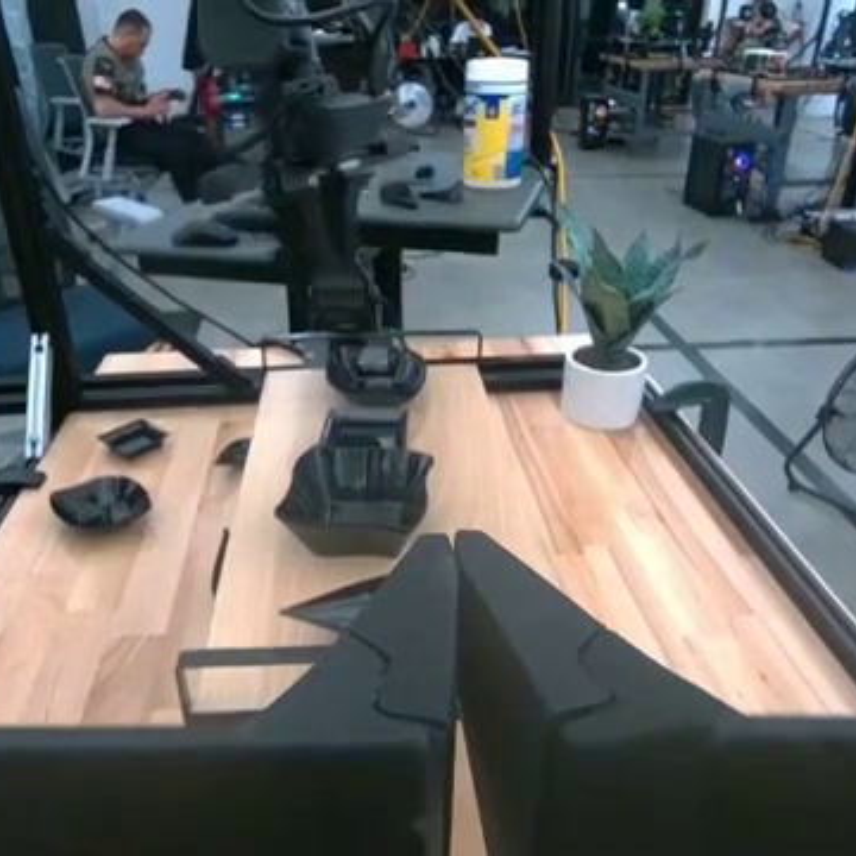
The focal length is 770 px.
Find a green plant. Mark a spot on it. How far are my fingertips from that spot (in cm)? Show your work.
Where the fingertips would meet: pixel (456, 565), depth: about 10.9 cm
Green plant: pixel (621, 288), depth: about 82.4 cm
Ahead = object depth - fingertip depth = 82.4 - 10.9 = 71.5 cm
Right of the fingertips: about 24.6 cm
Down from the fingertips: about -17.4 cm
Straight-line distance = sqrt(ahead^2 + right^2 + down^2) = sqrt(71.5^2 + 24.6^2 + (-17.4)^2) = 77.6 cm
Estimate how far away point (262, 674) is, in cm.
38.2
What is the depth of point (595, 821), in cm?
5.4
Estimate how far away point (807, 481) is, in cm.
231.5
